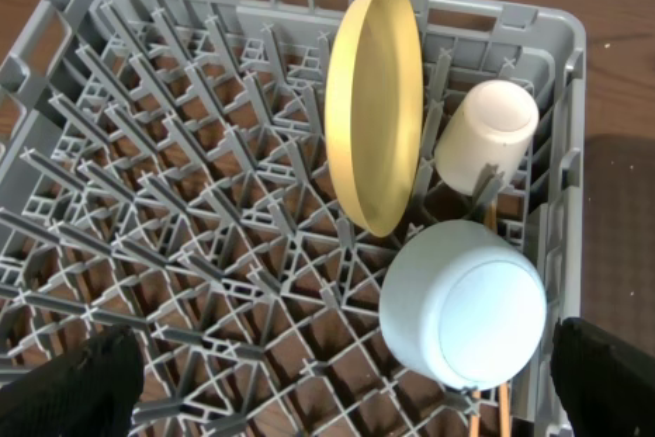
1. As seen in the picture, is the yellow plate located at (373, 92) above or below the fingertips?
In the picture, the yellow plate located at (373, 92) is above the fingertips.
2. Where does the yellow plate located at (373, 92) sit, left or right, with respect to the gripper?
From what I can see, right.
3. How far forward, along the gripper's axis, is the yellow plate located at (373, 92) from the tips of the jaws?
11.7 in forward.
